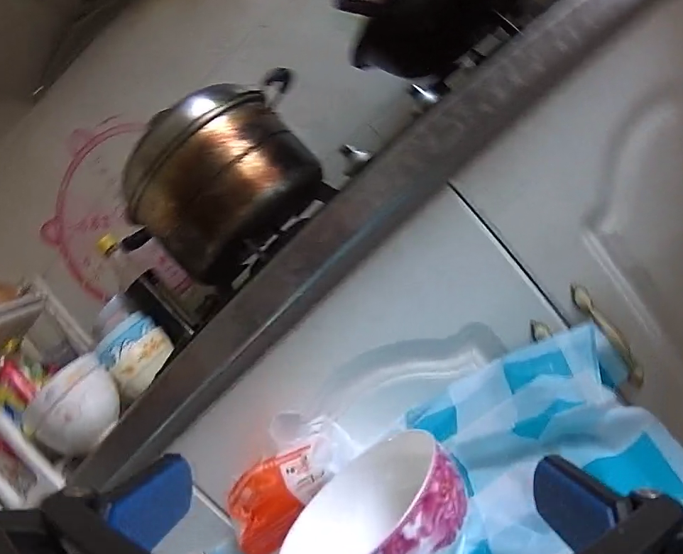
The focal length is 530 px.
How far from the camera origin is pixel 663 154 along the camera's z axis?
40.0 cm

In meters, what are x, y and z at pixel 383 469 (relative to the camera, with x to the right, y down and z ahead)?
(0.024, 0.112, 0.294)

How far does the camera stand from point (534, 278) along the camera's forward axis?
1.404 ft

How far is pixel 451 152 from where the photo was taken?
0.40 metres

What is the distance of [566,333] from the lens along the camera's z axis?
1.339ft

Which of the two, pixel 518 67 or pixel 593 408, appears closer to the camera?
pixel 593 408

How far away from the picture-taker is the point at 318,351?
45.2 centimetres

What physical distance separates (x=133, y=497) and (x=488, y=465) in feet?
0.85

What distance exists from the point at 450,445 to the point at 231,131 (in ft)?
1.43

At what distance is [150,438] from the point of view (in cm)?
46.1

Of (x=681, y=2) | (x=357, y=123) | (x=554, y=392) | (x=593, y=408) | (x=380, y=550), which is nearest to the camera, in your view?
(x=380, y=550)

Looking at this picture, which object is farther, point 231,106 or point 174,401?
point 231,106

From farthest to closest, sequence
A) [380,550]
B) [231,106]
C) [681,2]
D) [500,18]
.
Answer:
[231,106]
[500,18]
[681,2]
[380,550]

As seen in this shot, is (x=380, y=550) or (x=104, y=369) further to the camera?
(x=104, y=369)

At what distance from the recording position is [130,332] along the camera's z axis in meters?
0.63

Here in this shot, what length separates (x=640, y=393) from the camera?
42.6cm

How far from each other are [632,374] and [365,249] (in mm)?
261

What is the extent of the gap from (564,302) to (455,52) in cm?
34.6

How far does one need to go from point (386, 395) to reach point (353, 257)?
0.12 meters

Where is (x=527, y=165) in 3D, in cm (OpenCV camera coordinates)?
(15.3, -9.5, 41.5)

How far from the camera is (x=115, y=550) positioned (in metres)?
0.07

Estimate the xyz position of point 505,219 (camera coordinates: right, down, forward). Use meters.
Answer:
(0.135, -0.049, 0.423)

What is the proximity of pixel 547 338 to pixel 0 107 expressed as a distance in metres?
1.15
